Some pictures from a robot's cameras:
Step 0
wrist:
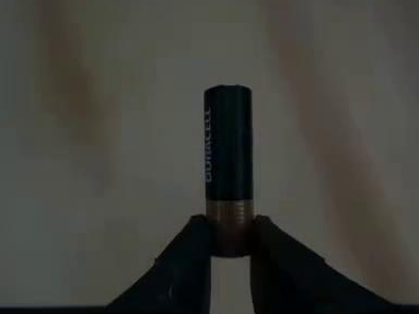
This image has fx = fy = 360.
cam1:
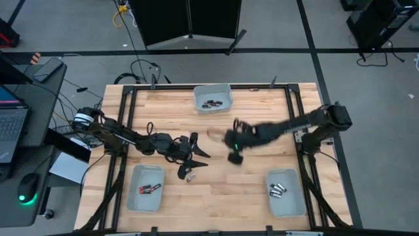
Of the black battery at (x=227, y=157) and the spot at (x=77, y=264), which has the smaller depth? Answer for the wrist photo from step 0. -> The black battery at (x=227, y=157).
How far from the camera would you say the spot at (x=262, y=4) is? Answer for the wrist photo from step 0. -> 22cm.
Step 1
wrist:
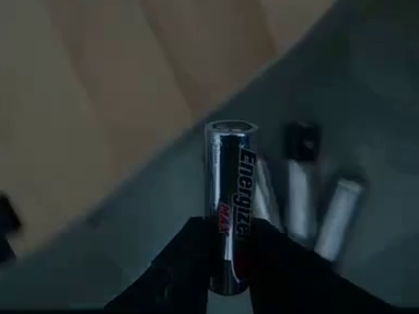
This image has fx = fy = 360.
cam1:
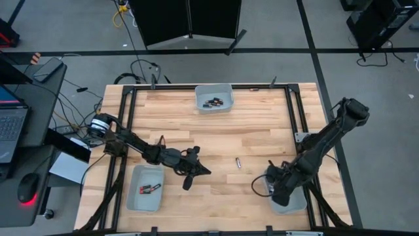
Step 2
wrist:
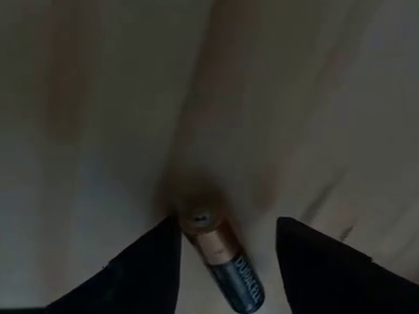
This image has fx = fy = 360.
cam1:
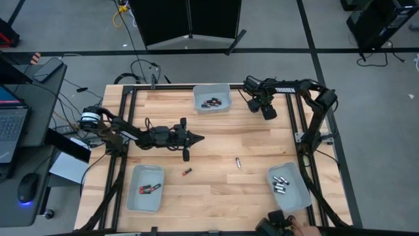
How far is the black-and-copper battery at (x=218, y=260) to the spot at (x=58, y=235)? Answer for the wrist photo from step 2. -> 5cm.
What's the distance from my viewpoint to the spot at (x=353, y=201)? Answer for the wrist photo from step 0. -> 20cm.
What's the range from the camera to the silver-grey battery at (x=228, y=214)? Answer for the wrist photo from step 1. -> 9cm.
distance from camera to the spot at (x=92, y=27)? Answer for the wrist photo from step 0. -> 20cm.
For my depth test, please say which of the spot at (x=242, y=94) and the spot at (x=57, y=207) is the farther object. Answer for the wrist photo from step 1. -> The spot at (x=57, y=207).
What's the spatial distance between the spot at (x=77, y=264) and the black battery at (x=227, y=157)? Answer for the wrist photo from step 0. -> 12cm.
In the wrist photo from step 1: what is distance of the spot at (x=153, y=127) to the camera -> 17cm.
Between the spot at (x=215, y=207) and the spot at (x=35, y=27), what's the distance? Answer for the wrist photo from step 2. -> 6cm.
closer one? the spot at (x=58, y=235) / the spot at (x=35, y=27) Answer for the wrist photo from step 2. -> The spot at (x=35, y=27).
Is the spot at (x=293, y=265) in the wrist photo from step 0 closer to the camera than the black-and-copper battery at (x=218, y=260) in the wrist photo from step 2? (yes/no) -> Yes.
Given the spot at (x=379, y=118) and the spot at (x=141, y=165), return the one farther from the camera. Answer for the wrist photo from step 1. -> The spot at (x=141, y=165).
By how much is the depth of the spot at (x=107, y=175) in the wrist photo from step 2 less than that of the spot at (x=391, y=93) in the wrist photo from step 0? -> 13cm.
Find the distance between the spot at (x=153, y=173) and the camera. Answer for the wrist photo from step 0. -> 19cm.
